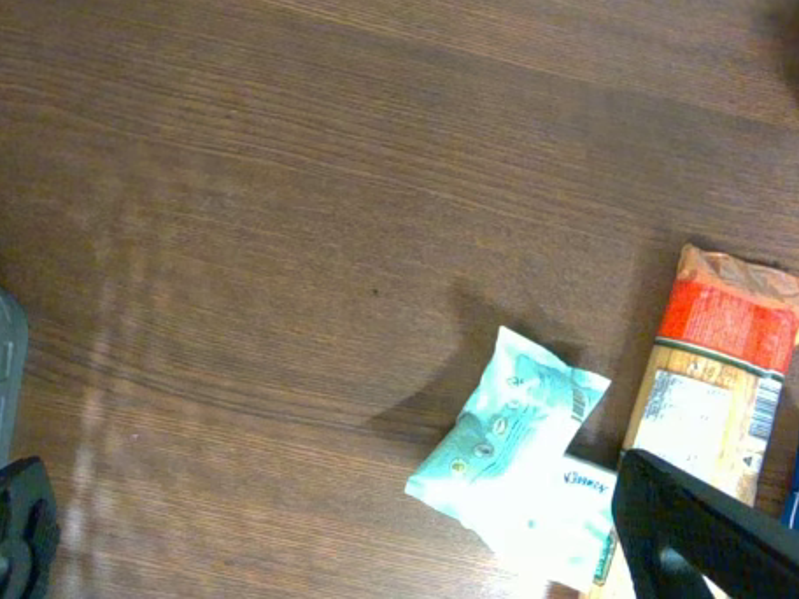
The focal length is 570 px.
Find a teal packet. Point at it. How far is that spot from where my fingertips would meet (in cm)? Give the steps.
Where the fingertips would meet: pixel (333, 486), depth ≈ 9.5 cm
Teal packet: pixel (486, 477), depth ≈ 33.6 cm
Forward = object depth − fingertip depth = 33.6 − 9.5 = 24.1 cm
Right of the fingertips ≈ 8.8 cm
Down from the fingertips ≈ 8.0 cm
Straight-line distance = √(forward² + right² + down²) = √(24.1² + 8.8² + 8.0²) = 26.9 cm
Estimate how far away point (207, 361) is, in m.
0.371
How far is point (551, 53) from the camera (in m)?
0.396
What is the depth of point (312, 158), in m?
0.383
